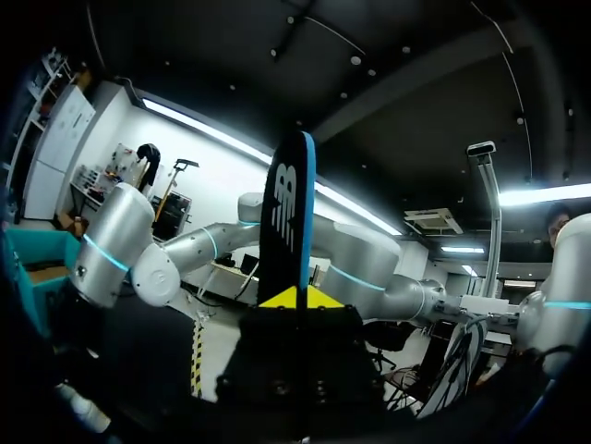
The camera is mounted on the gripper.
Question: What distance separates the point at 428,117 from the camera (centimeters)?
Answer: 181.4

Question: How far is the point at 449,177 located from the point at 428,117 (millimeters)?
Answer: 1292

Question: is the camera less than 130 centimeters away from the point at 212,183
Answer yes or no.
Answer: No

